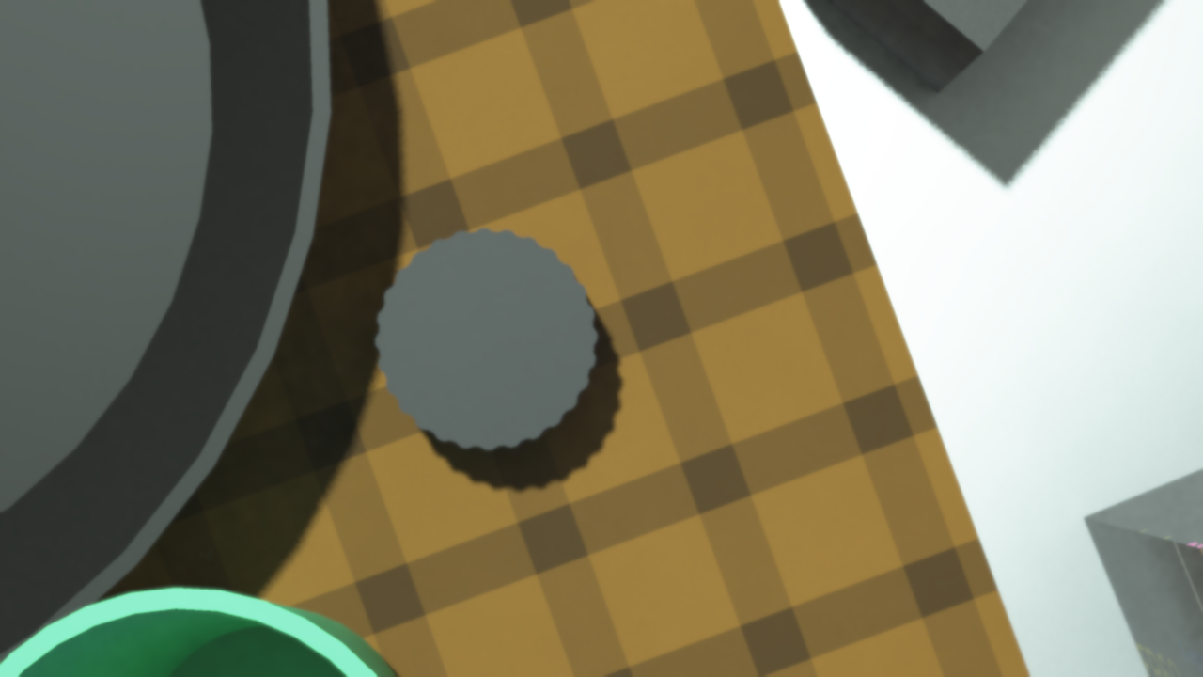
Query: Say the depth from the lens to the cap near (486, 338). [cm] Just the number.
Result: 40.7
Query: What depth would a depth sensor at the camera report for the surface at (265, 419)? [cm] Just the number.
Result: 42.9
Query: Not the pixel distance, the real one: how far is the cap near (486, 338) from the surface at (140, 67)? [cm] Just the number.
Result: 8.5
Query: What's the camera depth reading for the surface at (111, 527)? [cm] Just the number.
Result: 39.3
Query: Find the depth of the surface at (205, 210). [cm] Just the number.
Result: 42.4
